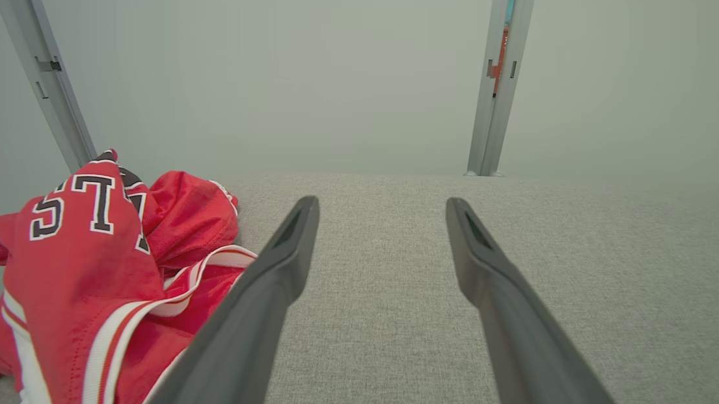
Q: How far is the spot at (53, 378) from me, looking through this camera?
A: ~15.5 cm
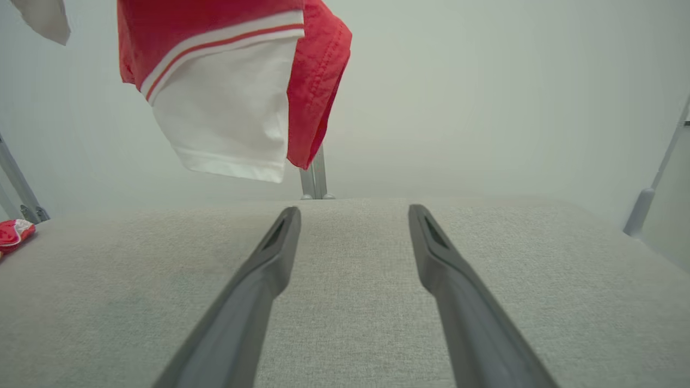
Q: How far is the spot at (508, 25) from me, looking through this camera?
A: ~60.4 cm
